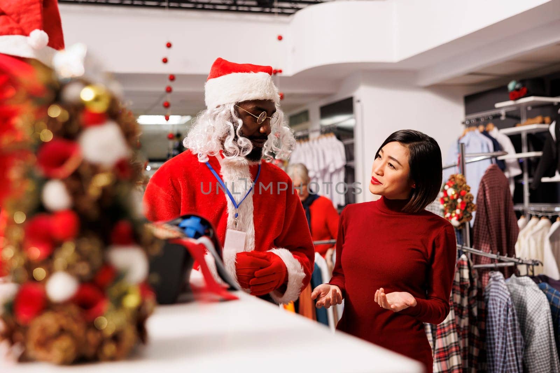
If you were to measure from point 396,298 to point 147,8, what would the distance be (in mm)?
4963

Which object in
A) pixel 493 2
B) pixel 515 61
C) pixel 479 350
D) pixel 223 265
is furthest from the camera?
pixel 515 61

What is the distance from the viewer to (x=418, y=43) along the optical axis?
16.5 ft

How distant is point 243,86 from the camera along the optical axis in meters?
1.85

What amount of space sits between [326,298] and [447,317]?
1.19 metres

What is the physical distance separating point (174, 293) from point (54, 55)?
1.00ft

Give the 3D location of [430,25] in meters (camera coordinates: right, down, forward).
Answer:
(1.38, -1.48, 4.84)

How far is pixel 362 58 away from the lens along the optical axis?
5.41 m

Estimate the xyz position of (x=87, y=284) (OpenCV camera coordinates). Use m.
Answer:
(-0.16, 0.08, 0.43)

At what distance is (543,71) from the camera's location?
17.6ft

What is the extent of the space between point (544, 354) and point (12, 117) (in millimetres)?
2828

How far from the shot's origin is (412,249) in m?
1.55

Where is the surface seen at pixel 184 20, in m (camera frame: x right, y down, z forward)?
(-1.00, -1.74, 5.50)

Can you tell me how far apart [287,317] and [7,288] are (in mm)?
294

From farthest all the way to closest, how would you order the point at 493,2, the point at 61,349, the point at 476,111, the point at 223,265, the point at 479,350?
the point at 476,111
the point at 493,2
the point at 479,350
the point at 223,265
the point at 61,349

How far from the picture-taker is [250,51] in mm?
5688

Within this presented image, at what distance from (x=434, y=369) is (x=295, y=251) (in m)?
1.22

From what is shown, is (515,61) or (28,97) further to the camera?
(515,61)

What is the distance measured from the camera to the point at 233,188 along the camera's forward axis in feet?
5.81

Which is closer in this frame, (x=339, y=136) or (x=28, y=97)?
(x=28, y=97)

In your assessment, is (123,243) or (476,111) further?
(476,111)

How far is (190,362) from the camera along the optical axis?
42 cm

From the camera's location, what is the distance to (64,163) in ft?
1.41
